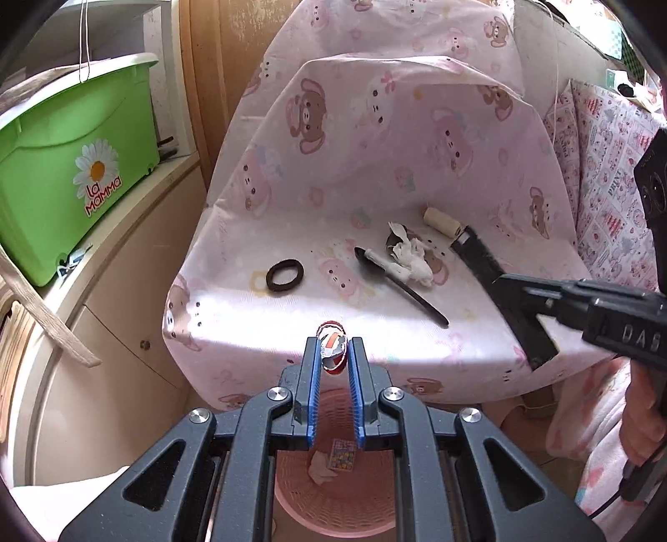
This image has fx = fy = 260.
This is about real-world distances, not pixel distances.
Measured point to point, the point at x=348, y=482 and the point at x=322, y=241 are 50.0 centimetres apart.
Measured point to point, the point at x=148, y=261 and the point at x=292, y=349 are 38.4 centimetres apart.
Measured point to point, the point at x=450, y=352 and the point at x=417, y=94 are 28.5 centimetres apart.
The range from the camera to the point at x=417, y=94 is 23.6 centimetres.
The point at x=123, y=385 lies at roughly 30.8 centimetres from the camera.
Of the point at x=450, y=352 and the point at x=348, y=482, the one nearer the lens is the point at x=450, y=352.
In camera coordinates, the point at x=322, y=241 has a depth of 29.0 centimetres.
